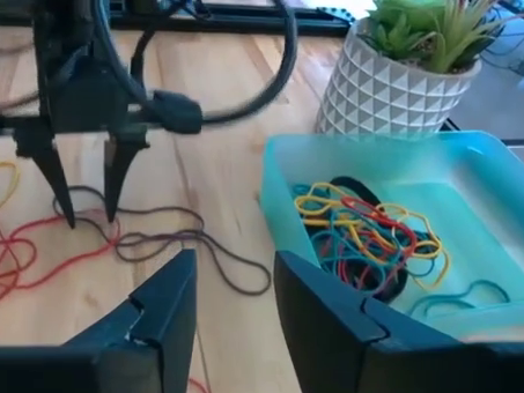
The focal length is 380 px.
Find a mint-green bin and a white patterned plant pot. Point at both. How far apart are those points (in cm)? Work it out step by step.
Mint-green bin: pixel (454, 175), depth ~ 42.5 cm
White patterned plant pot: pixel (386, 97), depth ~ 35.9 cm
Difference across the image ~ 12.8 cm
Depth difference = 42.5 - 35.9 = 6.6 cm
Distance = sqrt(difference across the image**2 + depth difference**2) = sqrt(12.8**2 + 6.6**2) = 14.4 cm
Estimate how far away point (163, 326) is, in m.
0.063
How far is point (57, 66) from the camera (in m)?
0.252
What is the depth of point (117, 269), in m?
0.307
